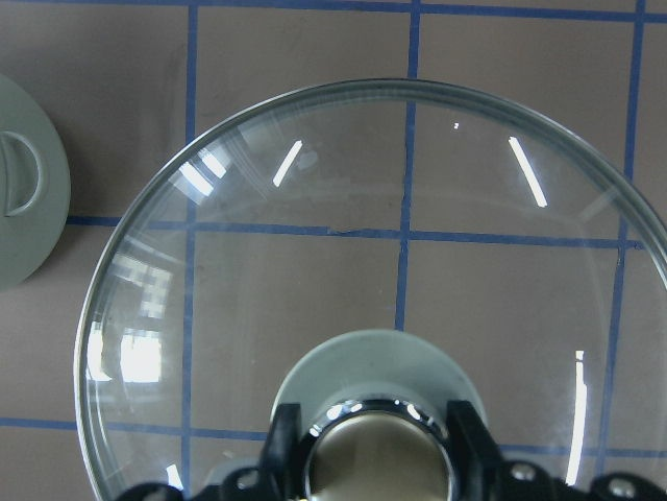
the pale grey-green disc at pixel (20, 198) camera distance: 0.426 meters
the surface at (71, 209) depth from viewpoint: 0.533 meters
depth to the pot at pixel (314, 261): 0.529 meters
